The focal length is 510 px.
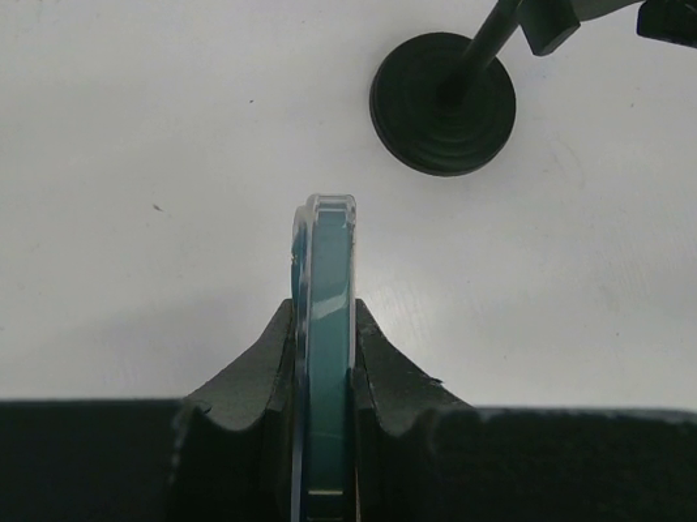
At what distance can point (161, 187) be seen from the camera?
359mm

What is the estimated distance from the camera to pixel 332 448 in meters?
0.093

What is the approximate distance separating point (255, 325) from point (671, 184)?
1.135 feet

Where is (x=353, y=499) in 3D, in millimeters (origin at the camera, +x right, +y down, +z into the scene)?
(1, 42, 91)

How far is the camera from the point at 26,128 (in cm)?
35.2

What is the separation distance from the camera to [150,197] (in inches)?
14.06

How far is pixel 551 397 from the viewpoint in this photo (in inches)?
14.85

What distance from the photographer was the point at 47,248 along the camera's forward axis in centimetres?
34.3

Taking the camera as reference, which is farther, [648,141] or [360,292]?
[648,141]

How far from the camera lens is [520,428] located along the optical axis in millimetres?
34

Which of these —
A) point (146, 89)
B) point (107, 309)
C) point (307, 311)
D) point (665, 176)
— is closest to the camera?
point (307, 311)

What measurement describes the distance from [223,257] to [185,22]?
183 millimetres

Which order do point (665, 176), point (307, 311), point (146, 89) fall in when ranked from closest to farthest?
point (307, 311), point (146, 89), point (665, 176)

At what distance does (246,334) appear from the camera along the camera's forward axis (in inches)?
13.92

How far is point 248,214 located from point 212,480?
1.075 ft

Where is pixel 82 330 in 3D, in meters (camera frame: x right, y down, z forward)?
(-0.180, 0.047, 0.339)

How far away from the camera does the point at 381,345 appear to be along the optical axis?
0.354 feet

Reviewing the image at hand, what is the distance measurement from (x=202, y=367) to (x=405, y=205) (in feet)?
0.605

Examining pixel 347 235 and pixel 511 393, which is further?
pixel 511 393

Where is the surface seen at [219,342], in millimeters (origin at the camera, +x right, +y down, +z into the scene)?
(-89, 56, 350)

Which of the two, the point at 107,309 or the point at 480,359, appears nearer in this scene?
the point at 107,309

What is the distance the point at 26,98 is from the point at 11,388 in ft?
0.664
